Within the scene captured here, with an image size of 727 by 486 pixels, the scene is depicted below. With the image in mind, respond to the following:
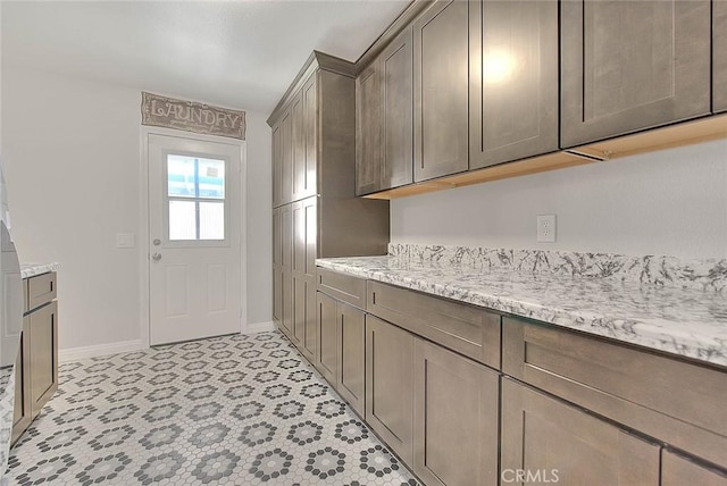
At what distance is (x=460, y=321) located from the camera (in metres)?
1.07

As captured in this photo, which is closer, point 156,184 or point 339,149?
point 339,149

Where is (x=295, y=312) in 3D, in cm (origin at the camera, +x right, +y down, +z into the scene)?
(-60, 62, 278)

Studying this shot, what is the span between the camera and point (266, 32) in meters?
2.09

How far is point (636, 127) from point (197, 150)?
3.45 metres

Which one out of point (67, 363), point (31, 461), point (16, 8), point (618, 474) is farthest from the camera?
point (67, 363)

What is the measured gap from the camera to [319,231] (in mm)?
2297

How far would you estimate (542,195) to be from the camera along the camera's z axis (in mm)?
1476

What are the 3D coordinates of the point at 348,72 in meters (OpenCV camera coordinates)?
(-0.12, -1.28, 2.35)

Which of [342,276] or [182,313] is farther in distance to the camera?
[182,313]

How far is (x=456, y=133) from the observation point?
1.51m

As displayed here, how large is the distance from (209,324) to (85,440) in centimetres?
166

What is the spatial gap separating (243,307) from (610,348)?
3.37 m

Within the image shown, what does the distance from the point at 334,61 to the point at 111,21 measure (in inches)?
55.9

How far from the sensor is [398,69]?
1.90m

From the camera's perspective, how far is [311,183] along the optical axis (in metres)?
2.41

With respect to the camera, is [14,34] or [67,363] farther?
[67,363]

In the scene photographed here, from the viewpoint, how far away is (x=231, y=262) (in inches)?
134

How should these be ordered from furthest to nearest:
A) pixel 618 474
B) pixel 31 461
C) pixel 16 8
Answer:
pixel 16 8
pixel 31 461
pixel 618 474

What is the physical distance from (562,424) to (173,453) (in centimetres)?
173

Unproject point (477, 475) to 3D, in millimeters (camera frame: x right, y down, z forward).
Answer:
(365, 744, 1002)

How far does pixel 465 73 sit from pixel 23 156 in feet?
11.4

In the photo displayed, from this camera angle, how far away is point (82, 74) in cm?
267
